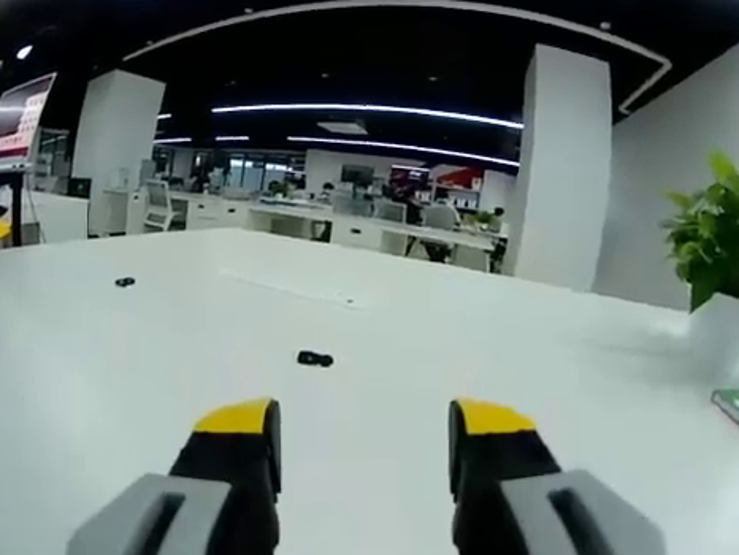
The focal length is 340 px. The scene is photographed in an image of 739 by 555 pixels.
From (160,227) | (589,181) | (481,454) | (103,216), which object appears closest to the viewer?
(481,454)

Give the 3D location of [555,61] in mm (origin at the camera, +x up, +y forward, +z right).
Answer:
(1517, 1761, 1343)

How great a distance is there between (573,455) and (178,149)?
17.463ft

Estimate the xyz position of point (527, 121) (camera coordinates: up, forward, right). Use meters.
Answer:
(1.197, 2.213, 1.235)

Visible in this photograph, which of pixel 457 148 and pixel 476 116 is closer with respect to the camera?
pixel 476 116

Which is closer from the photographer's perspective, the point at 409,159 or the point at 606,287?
the point at 606,287

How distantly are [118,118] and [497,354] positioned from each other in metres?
4.685

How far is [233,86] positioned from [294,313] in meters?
4.521

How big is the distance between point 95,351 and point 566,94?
260.6 centimetres

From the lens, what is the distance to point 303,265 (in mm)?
724

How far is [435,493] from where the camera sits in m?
0.165

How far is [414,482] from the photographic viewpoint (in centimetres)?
17.5

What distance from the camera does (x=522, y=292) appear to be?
30.93 inches

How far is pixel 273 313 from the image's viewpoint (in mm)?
416

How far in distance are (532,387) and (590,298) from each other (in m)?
0.707

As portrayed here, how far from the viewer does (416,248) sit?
406.4cm

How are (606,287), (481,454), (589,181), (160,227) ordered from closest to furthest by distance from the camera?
1. (481,454)
2. (589,181)
3. (606,287)
4. (160,227)

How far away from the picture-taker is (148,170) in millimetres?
2813

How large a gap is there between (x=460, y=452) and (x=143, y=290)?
0.459m

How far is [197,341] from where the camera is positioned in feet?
0.981

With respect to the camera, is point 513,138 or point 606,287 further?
point 513,138

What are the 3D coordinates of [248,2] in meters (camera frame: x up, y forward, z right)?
(2.170, 1.878, -0.960)

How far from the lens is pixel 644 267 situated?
184.8 cm
